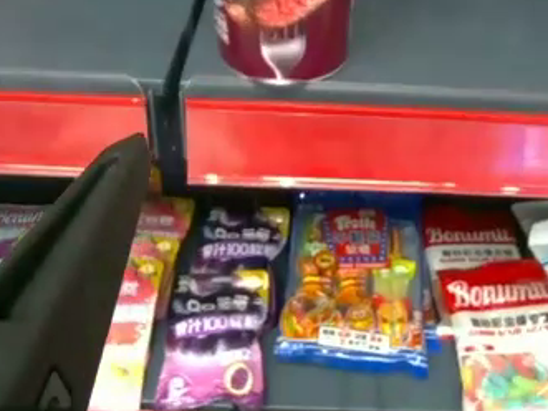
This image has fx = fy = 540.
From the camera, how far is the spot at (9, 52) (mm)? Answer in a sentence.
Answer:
The depth is 267 millimetres.
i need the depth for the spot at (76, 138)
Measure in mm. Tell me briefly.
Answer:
Roughly 254 millimetres from the viewpoint.
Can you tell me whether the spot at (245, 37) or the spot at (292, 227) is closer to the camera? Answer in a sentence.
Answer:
The nearer one is the spot at (245, 37).
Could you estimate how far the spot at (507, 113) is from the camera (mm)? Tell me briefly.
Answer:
About 230 millimetres from the camera.
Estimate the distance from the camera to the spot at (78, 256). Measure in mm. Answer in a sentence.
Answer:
The camera is 94 millimetres from the spot at (78, 256).
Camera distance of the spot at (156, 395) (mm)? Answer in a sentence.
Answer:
Its depth is about 558 millimetres.
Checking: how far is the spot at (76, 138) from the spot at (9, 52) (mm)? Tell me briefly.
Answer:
About 58 millimetres apart.
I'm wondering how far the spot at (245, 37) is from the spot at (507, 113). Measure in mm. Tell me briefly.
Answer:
Approximately 120 millimetres.
